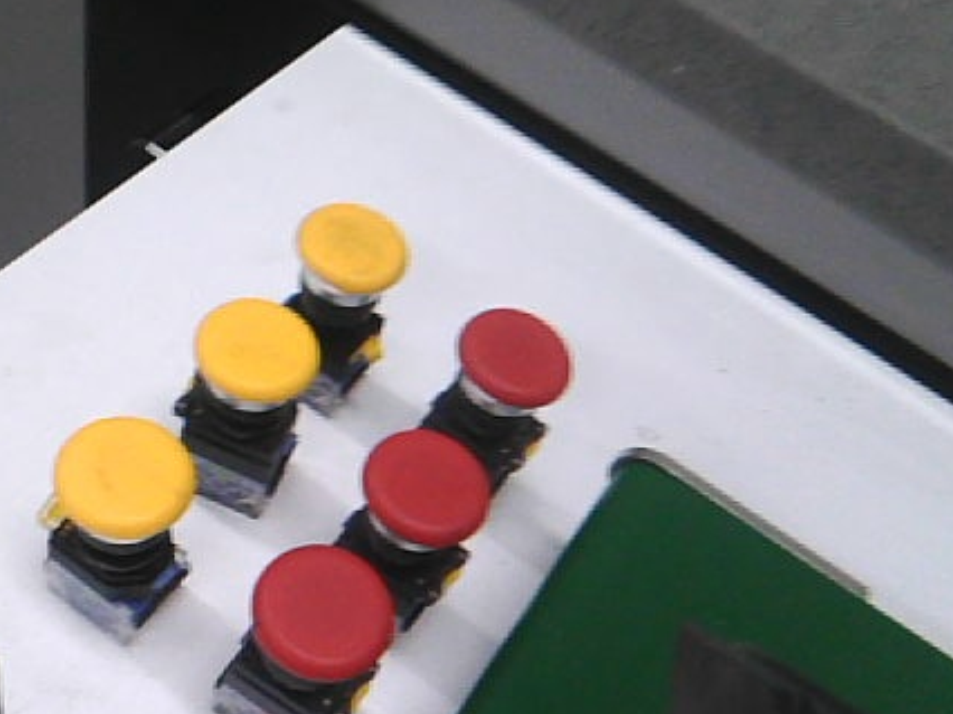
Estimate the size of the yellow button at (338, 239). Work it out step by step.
Real span ≈ 3.7 cm
Edges: (303, 222), (403, 272)
Span in pixels = √((403 − 303)² + (272 − 222)²) = 112 px
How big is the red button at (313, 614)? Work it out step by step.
Real span ≈ 3.7 cm
Edges: (253, 614), (392, 614)
Span in pixels = 392 − 253 = 139 px
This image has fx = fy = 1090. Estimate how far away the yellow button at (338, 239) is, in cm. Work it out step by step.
Distance from the camera = focal length × real span / span in pixels = 1090 × 3.7 / 112 = 36.0 cm
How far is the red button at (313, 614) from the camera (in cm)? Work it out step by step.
Distance from the camera = focal length × real span / span in pixels = 1090 × 3.7 / 139 = 29.0 cm
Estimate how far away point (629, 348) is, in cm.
46.1
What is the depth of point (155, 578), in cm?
32.8
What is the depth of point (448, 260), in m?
0.47
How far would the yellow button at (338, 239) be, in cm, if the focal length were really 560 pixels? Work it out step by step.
Distance from the camera = focal length × real span / span in pixels = 560 × 3.7 / 112 = 18.5 cm
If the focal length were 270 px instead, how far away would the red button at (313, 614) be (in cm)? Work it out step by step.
Distance from the camera = focal length × real span / span in pixels = 270 × 3.7 / 139 = 7.2 cm
